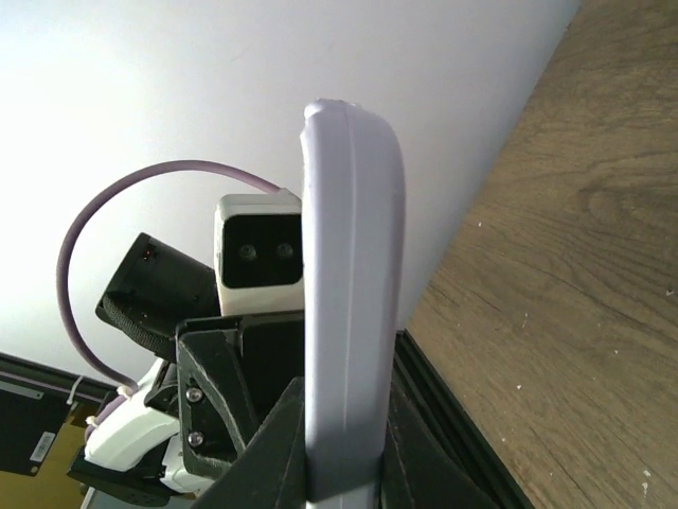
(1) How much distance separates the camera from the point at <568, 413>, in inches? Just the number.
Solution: 14.3
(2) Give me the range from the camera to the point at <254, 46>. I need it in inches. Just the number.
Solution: 23.6
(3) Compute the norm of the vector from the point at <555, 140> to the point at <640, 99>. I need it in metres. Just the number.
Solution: 0.106
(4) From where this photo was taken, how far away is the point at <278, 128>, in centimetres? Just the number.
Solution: 63.9
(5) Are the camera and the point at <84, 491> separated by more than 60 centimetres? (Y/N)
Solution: Y
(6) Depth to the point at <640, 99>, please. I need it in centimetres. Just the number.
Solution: 42.8
